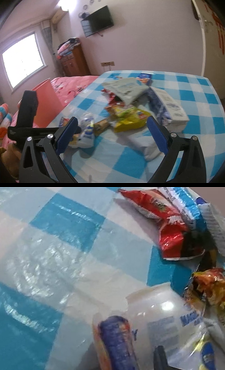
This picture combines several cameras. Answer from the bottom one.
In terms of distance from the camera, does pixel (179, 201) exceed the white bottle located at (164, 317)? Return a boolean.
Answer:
True
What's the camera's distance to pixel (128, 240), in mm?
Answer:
199 millimetres, roughly.
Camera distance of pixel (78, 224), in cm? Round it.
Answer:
It's 18 centimetres away.
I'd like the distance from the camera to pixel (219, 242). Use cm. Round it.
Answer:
About 19 centimetres from the camera.
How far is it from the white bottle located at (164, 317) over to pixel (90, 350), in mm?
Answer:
approx 51 millimetres
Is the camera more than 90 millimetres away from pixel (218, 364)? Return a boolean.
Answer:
True
